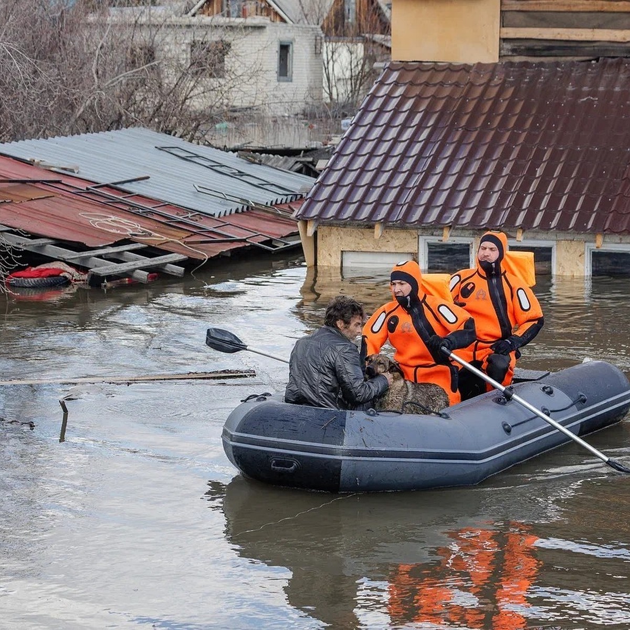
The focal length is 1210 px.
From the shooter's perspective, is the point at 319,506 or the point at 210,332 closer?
the point at 319,506

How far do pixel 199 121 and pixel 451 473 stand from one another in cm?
2144

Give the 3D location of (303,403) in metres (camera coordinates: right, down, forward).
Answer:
(-0.08, 0.64, 8.78)

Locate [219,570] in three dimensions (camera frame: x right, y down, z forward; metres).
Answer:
(-0.57, 1.54, 7.32)

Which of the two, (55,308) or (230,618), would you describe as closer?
(230,618)

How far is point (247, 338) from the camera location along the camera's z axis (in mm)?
13906

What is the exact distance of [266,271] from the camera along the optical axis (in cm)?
1930

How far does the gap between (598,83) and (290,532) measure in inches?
507

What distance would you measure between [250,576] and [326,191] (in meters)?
11.6

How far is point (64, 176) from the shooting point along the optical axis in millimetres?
20453

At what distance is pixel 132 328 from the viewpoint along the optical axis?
1459 cm

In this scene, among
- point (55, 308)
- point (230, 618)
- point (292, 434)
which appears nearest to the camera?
point (230, 618)

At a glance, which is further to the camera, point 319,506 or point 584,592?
point 319,506

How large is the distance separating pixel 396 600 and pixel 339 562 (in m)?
0.69

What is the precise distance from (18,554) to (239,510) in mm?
1587

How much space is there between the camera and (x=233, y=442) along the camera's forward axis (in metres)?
8.66

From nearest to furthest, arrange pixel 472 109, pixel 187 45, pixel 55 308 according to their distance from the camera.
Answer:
pixel 55 308 → pixel 472 109 → pixel 187 45

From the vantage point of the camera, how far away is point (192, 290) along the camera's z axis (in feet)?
57.2

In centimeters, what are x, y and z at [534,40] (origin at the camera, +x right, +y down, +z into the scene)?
(351, -440, 1945)

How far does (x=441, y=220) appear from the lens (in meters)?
17.5

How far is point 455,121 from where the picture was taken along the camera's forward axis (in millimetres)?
18906

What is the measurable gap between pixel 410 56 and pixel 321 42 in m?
29.0

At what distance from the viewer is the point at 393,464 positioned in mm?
8516
